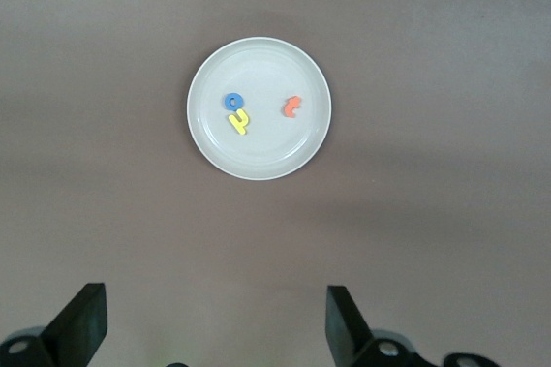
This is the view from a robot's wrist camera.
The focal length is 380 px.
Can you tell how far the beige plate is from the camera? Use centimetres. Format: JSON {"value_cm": 55.5}
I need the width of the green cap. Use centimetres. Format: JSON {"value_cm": null}
